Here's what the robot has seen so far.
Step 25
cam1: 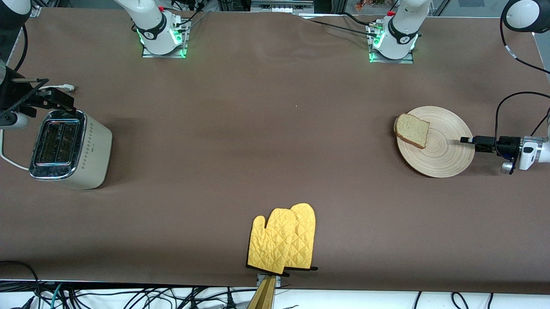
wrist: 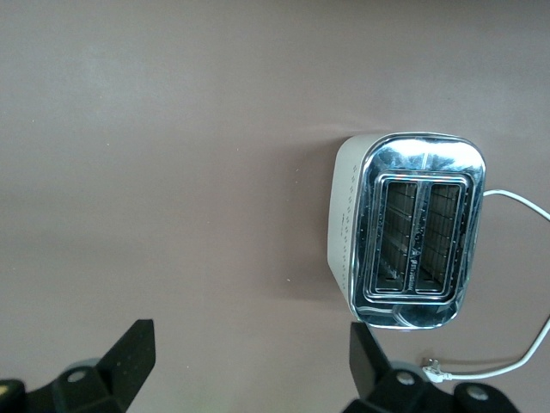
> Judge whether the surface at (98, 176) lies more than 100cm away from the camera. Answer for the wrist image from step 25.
No.
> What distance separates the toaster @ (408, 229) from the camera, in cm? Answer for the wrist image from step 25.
Approx. 41.3cm.
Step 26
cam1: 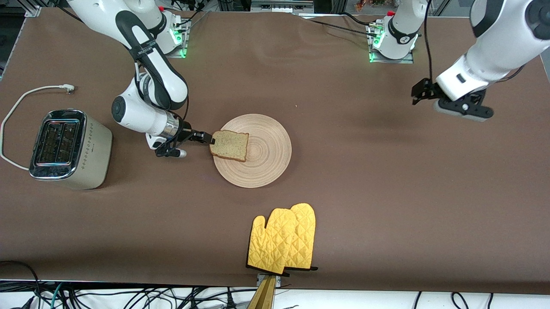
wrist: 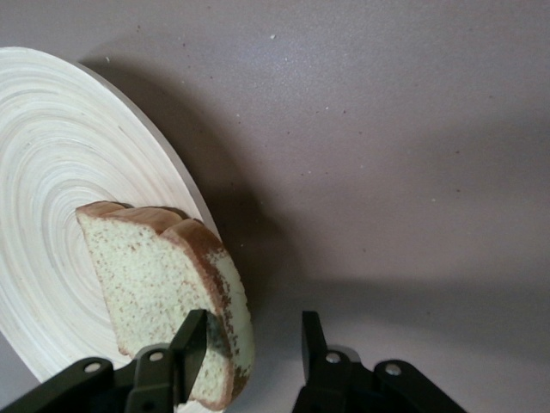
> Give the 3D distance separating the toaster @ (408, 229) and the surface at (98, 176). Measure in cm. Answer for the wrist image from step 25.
Approx. 48.9cm.
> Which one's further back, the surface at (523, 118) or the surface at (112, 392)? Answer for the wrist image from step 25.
The surface at (523, 118).
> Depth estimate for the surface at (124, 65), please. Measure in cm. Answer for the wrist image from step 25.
Approx. 52.0cm.
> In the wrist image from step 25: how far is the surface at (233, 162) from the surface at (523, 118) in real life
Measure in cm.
Approx. 49.3cm.
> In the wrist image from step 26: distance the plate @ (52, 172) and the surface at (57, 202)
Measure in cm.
Approx. 2.5cm.
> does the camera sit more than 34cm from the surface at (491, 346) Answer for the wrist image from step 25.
Yes.
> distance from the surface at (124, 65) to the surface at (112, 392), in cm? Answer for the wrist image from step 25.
Approx. 53.0cm.
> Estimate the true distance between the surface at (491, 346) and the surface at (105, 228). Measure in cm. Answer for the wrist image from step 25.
Approx. 74.6cm.
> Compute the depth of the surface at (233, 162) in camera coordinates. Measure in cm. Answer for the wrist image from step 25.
Approx. 55.4cm.
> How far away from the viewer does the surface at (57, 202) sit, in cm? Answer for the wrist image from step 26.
Approx. 25.4cm.
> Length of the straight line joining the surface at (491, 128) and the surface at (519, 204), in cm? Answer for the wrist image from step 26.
Approx. 3.4cm.
